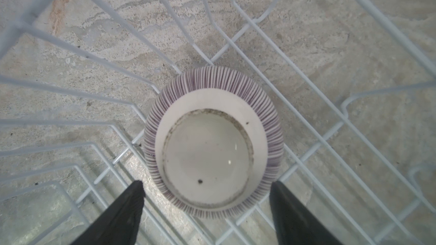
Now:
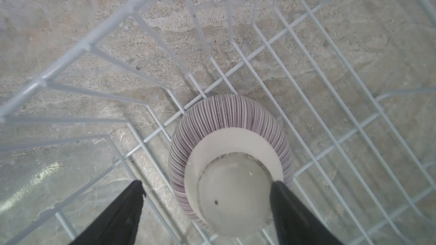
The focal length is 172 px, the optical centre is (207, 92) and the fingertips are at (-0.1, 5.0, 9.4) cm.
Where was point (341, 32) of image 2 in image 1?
[295, 35]
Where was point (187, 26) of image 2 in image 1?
[134, 53]
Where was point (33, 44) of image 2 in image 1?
out of view
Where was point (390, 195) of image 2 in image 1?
[377, 210]
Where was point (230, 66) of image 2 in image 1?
[182, 89]
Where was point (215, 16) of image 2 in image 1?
[161, 39]
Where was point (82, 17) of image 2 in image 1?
[30, 60]
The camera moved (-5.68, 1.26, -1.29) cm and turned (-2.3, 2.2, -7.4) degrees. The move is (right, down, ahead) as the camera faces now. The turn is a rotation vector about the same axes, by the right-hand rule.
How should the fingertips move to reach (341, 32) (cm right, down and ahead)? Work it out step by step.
Match in image 1: (295, 35)
Lens distortion: small
Corrected for the turn = (295, 35) rotated by (2.3, -2.2, 7.4) degrees = (295, 40)
Shift in x = 295 - 341 = -46 px
Pixels from centre = 295 - 207 = 88 px
Depth = (focal length × move right - pixels from centre × move ahead) / shift = (172 × (-5.68) - 88 × (-1.29)) / (-46) = (-976.96 - (-113.52)) / (-46) = -863.44 / (-46) = 18.8 cm
Right of the camera ≈ 14.7 cm
Down from the camera ≈ -6.2 cm
From the fingertips = (right, down, depth) - fingertips = (14.7, -6.2, 18.8) - (-0.1, 5.0, 9.4) = (14.8, -11.2, 9.4) cm
Is that point where the fingertips would close? no
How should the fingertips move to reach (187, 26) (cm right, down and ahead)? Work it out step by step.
Match in image 1: (134, 53)
Lens distortion: small
Corrected for the turn = (134, 53) rotated by (2.3, -2.2, 7.4) degrees = (132, 35)
Shift in x = 132 - 187 = -55 px
Pixels from centre = 132 - 207 = -75 px
Depth = (focal length × move right - pixels from centre × move ahead) / shift = (172 × (-5.68) - (-75) × (-1.29)) / (-55) = (-976.96 - 96.75) / (-55) = -1073.71 / (-55) = 19.5 cm
Right of the camera ≈ -2.2 cm
Down from the camera ≈ -7.0 cm
From the fingertips = (right, down, depth) - fingertips = (-2.2, -7.0, 19.5) - (-0.1, 5.0, 9.4) = (-2.1, -12.0, 10.1) cm
Is that point where the fingertips would close? no
